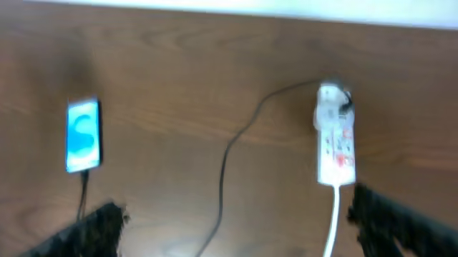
Prompt: Robot, is the narrow white power strip at column 333, row 122 under 190 mm from your finger tips?
(A) No
(B) Yes
Response: A

